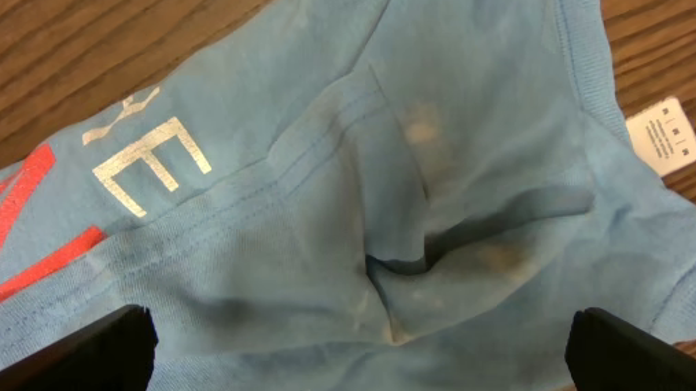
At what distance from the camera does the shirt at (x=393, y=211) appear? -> 15.9 cm.
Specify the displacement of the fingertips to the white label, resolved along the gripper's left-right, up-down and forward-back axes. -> 11.7 cm to the right; 1.1 cm up; 8.9 cm forward.
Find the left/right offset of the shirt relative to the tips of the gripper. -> 1.1 cm to the right.
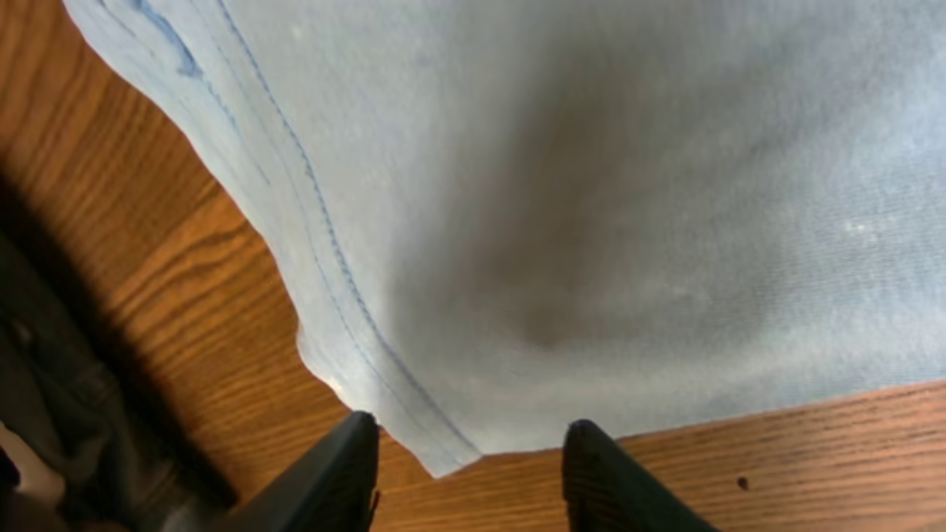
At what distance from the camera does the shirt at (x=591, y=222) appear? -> 10.3 cm.
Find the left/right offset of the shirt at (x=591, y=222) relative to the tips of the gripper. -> 2.6 cm to the right.
